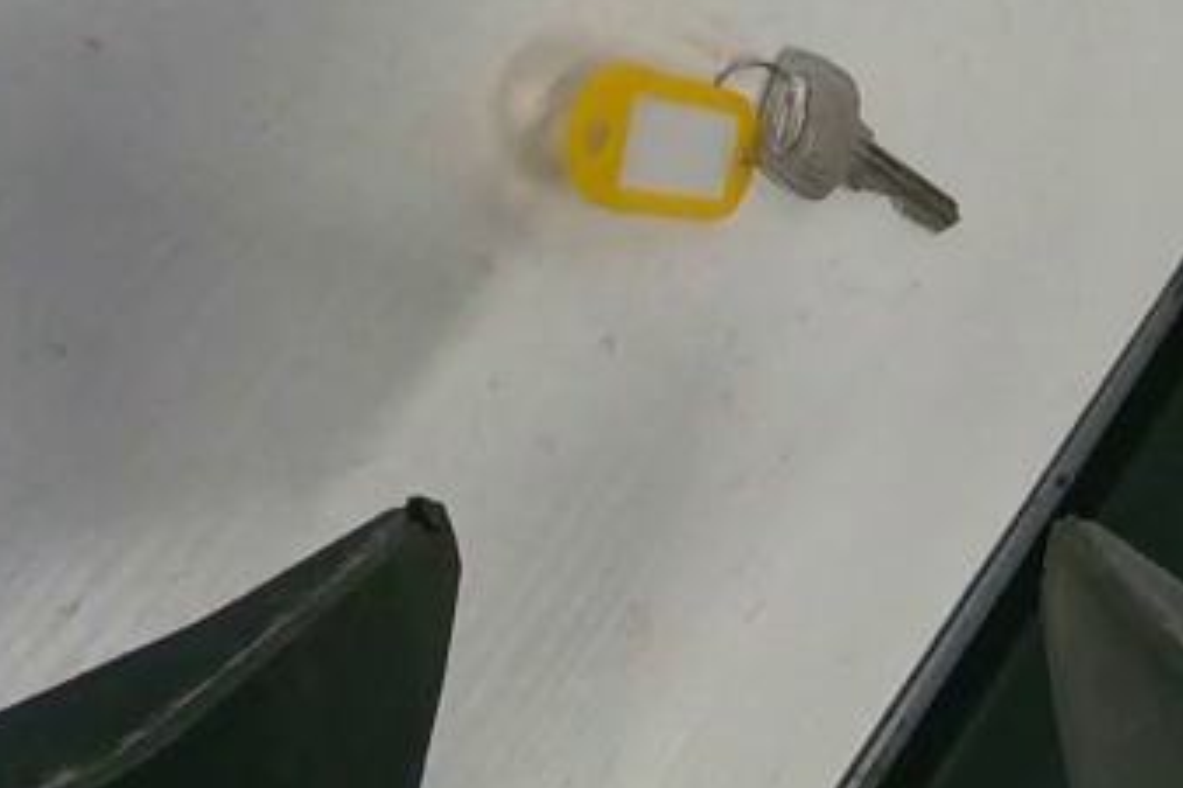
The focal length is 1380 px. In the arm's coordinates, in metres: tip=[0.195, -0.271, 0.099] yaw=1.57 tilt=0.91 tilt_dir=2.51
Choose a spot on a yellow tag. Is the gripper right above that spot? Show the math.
Yellow tag: at (649, 141)
Where the gripper would land: (436, 408)
Offset right in the picture: about 0.031 m
Offset up in the picture: about 0.041 m
Picture right, in the arm's axes = (cos(yaw), sin(yaw)) = (cos(1.57), sin(1.57)) = (0.001, 1.000)
Picture up, in the arm's axes = (-sin(yaw), cos(yaw)) = (-1.000, 0.001)
Move = offset right * picture right + offset up * picture up = 0.031 * (0.001, 1.000) + 0.041 * (-1.000, 0.001) = (-0.041, 0.031) m
New position = tip + move = (0.195, -0.271) + (-0.041, 0.031) = (0.154, -0.240) m
Length of the move = sqrt((-0.041)^2 + 0.031^2) = 0.051 m
Lined up (within 0.02 m)? 0.051 >= 0.02, so no
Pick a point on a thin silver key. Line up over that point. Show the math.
Thin silver key: at (820, 145)
Where the gripper would land: (436, 408)
Offset right in the picture: about 0.073 m
Offset up in the picture: about 0.040 m
Picture right, in the arm's axes = (cos(yaw), sin(yaw)) = (cos(1.57), sin(1.57)) = (0.001, 1.000)
Picture up, in the arm's axes = (-sin(yaw), cos(yaw)) = (-1.000, 0.001)
Move = offset right * picture right + offset up * picture up = 0.073 * (0.001, 1.000) + 0.040 * (-1.000, 0.001) = (-0.040, 0.073) m
New position = tip + move = (0.195, -0.271) + (-0.040, 0.073) = (0.155, -0.198) m
Length of the move = sqrt((-0.040)^2 + 0.073^2) = 0.083 m
Lined up already (within 0.02 m)? 0.083 >= 0.02, so no
